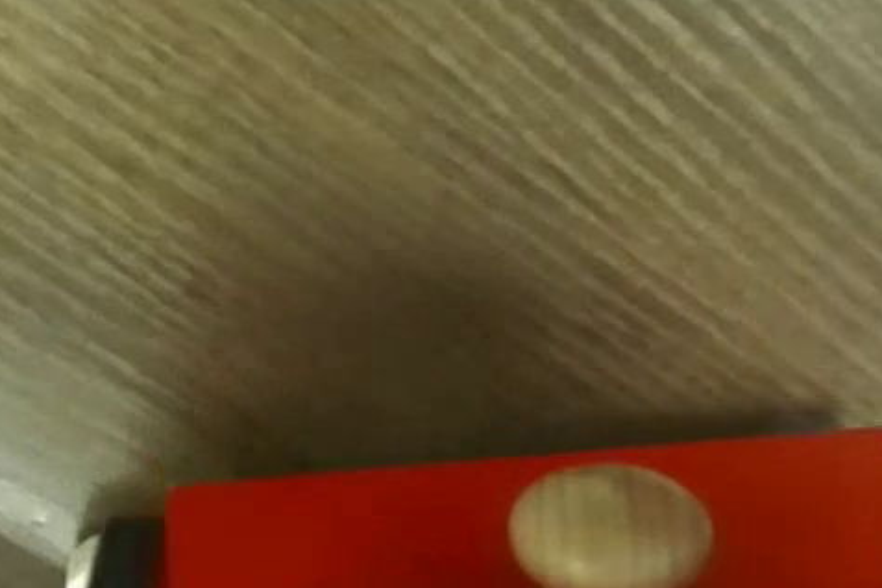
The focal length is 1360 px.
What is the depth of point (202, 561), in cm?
18.8
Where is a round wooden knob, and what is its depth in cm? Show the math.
Pixel: (612, 535)
Edge pixels: (526, 571), (699, 571)
Size in the image = 699 - 526 = 173 px
True size ≈ 2.1 cm
Depth = focal length × true size / size in the image = 1360 × 2.1 / 173 = 16.5 cm
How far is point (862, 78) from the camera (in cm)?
20.1
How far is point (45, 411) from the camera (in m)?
0.22
